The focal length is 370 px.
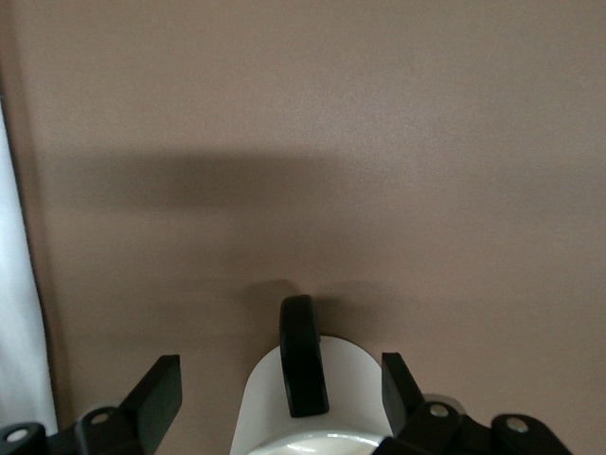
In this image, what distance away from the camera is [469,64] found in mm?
192

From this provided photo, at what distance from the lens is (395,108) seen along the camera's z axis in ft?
0.643

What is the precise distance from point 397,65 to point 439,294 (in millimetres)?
130

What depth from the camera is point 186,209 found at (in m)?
0.204

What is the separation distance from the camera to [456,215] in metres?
0.207

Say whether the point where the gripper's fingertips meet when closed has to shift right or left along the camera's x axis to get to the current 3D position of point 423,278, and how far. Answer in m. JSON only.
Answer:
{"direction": "right", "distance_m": 0.080}

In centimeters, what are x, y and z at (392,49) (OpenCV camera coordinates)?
(4.6, -9.4, 19.0)

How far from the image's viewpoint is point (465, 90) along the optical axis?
195 mm

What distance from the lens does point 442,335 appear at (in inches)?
8.70

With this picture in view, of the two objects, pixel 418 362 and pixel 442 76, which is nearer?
pixel 442 76

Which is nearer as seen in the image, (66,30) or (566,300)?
(66,30)

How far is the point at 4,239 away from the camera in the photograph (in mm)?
199

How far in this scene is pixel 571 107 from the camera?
197mm

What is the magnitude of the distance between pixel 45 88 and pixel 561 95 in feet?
0.901

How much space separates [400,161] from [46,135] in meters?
0.192

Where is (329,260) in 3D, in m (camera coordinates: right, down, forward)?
(0.014, 0.018, 0.211)

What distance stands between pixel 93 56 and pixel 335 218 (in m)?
0.153

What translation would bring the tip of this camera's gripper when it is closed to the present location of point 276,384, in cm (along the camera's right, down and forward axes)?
(-0.3, 1.5, 1.1)

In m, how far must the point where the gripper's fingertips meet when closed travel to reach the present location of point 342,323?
0.064

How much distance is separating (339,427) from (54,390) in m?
0.190

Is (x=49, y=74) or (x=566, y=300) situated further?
(x=566, y=300)

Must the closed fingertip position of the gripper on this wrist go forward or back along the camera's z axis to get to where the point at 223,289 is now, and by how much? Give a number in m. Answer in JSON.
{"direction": "forward", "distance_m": 0.049}

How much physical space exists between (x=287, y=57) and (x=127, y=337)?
0.605 feet

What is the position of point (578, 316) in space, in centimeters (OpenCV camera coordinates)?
(16.5, 5.3, 22.0)

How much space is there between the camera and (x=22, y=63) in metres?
0.188
